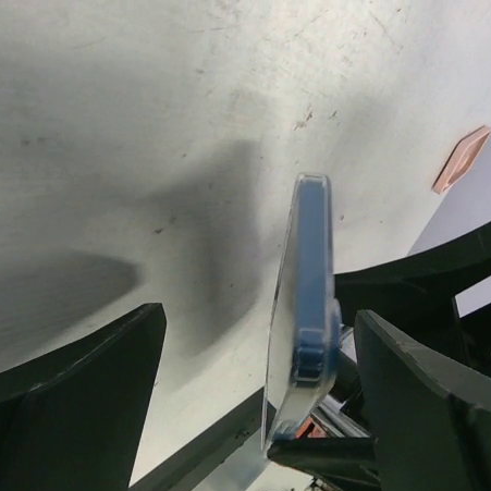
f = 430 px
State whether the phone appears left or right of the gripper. Right
